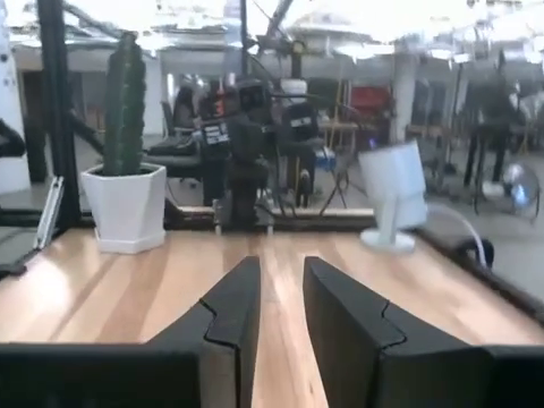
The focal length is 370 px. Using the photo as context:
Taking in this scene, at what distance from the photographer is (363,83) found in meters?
4.859

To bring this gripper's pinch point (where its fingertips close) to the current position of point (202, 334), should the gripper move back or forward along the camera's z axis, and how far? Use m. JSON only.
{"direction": "back", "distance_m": 0.049}

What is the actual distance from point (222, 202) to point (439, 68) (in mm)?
4766

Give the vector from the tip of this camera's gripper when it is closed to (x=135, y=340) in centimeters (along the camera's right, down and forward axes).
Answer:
(-15.5, 13.2, 28.8)

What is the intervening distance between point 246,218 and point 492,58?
4949 mm

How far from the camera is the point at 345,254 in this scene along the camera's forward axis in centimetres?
67.5

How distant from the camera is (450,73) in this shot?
466.3cm

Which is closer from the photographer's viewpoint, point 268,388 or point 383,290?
point 268,388

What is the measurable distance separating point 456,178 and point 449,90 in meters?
1.099

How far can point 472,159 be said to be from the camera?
4.670m

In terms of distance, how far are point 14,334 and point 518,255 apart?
3453mm

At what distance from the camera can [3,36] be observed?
3.042 m

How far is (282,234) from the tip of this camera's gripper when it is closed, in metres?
0.659

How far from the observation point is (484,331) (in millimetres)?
462

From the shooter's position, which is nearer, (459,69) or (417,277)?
(417,277)

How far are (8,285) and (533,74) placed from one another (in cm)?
548.6

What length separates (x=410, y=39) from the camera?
15.406 feet

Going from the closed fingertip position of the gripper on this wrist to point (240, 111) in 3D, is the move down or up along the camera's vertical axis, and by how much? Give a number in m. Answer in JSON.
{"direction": "up", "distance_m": 0.171}

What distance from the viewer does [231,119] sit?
0.571 metres

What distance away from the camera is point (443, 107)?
473.3 cm

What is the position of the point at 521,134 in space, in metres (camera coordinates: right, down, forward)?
(2.977, -0.834, 4.586)

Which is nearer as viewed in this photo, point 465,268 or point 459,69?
point 465,268

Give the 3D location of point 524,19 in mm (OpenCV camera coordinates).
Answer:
(2881, -2113, 4406)

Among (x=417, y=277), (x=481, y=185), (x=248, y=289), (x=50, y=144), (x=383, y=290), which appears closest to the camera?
(x=248, y=289)

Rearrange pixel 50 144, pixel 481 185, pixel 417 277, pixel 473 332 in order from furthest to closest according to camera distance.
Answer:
1. pixel 481 185
2. pixel 50 144
3. pixel 417 277
4. pixel 473 332

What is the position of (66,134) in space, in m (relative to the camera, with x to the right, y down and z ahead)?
(-0.397, -0.135, 0.683)

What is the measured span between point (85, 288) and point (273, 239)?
1.172 ft
